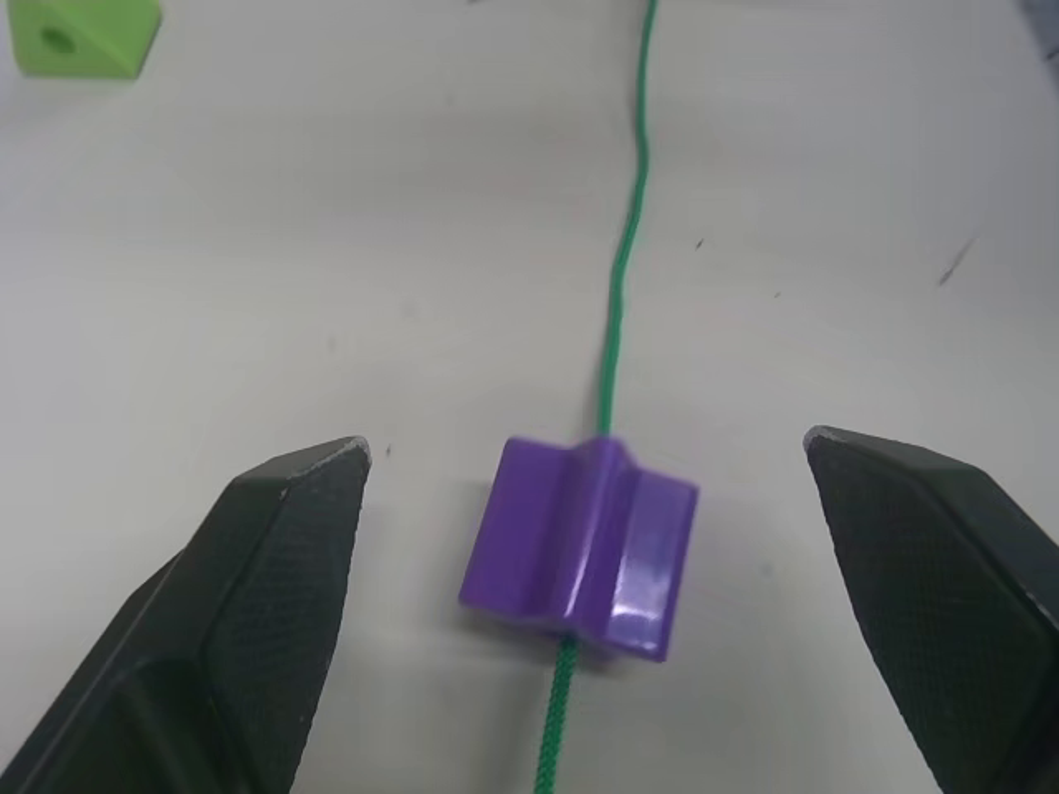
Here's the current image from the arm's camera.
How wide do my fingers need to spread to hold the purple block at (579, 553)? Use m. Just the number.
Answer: 0.030
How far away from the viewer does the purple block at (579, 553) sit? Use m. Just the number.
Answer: 0.092
